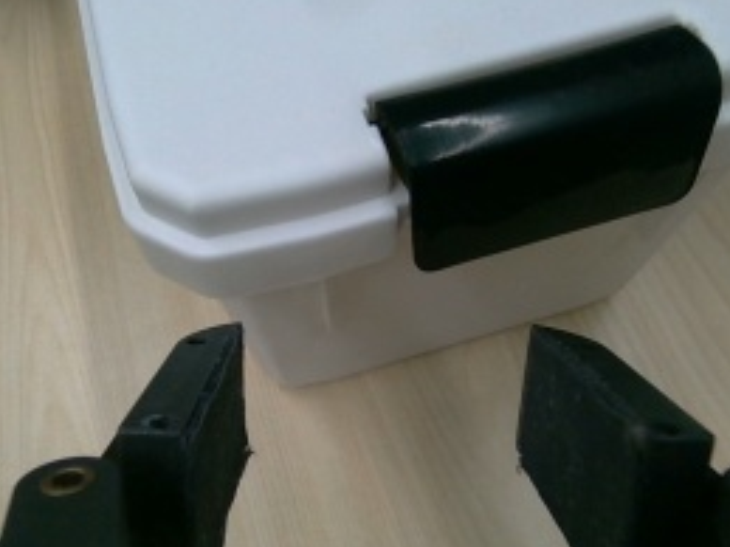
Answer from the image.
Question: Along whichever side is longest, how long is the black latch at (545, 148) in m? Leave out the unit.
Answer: 0.064

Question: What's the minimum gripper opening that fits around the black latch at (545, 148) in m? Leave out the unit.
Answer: 0.035

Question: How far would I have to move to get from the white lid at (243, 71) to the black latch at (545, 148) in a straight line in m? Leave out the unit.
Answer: 0.064

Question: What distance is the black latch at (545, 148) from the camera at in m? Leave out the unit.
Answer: 0.120

